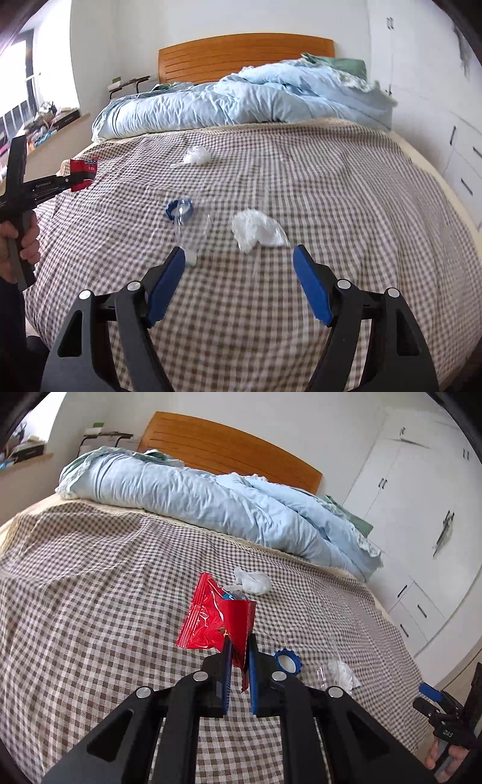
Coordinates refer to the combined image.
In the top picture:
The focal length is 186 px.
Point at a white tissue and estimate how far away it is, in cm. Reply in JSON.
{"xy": [256, 231], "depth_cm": 27.1}
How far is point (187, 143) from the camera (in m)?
0.592
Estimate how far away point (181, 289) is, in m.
0.215
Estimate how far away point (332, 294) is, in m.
0.069
